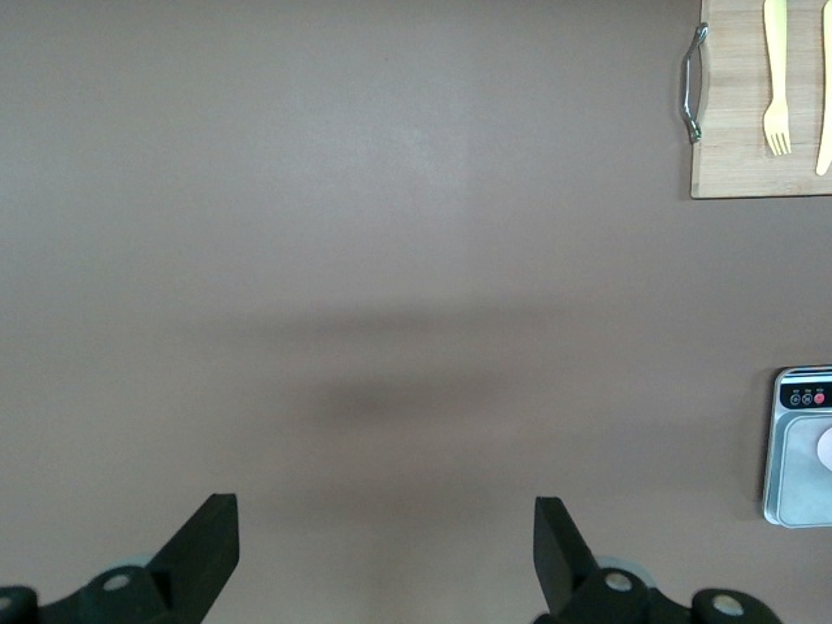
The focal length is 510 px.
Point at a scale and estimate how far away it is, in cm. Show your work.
Pixel: (798, 471)
Edges: (797, 368), (797, 527)
Size in the image = 527 - 368 = 159 px
True size ≈ 19.7 cm
Distance = focal length · true size / size in the image = 510 · 19.7 / 159 = 63.2 cm
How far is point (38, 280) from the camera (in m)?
0.550
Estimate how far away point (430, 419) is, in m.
0.598
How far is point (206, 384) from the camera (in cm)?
58.0
